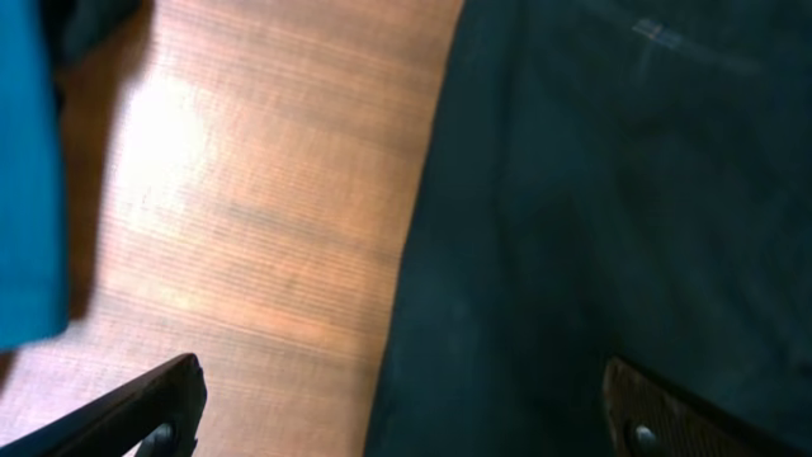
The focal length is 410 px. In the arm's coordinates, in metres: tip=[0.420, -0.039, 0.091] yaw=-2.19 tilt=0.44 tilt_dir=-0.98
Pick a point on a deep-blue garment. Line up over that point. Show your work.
Deep-blue garment: at (32, 192)
Where the gripper would land: (369, 291)
Offset right in the image ~ -0.127 m
Offset up in the image ~ 0.044 m
Image right, in the arm's axes = (cos(yaw), sin(yaw)) = (cos(-2.19), sin(-2.19)) = (-0.580, -0.814)
Image up, in the arm's axes = (-sin(yaw), cos(yaw)) = (0.814, -0.580)
Move = offset right * image right + offset up * image up = -0.127 * (-0.580, -0.814) + 0.044 * (0.814, -0.580) = (0.109, 0.078) m
Goal = tip + move = (0.420, -0.039) + (0.109, 0.078) = (0.529, 0.039) m
Length of the move = sqrt(0.109**2 + 0.078**2) = 0.134 m
Already lined up (within 0.02 m)? 0.134 >= 0.02, so no
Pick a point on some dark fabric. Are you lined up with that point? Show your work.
Dark fabric: at (610, 234)
Where the gripper would land: (369, 291)
Offset right in the image ~ 0.126 m
Offset up in the image ~ 0.027 m
Image right, in the arm's axes = (cos(yaw), sin(yaw)) = (cos(-2.19), sin(-2.19)) = (-0.580, -0.814)
Image up, in the arm's axes = (-sin(yaw), cos(yaw)) = (0.814, -0.580)
Move = offset right * image right + offset up * image up = 0.126 * (-0.580, -0.814) + 0.027 * (0.814, -0.580) = (-0.051, -0.118) m
Goal = tip + move = (0.420, -0.039) + (-0.051, -0.118) = (0.369, -0.157) m
Length of the move = sqrt((-0.051)**2 + (-0.118)**2) = 0.129 m
Lined up (within 0.02 m)? 0.129 >= 0.02, so no
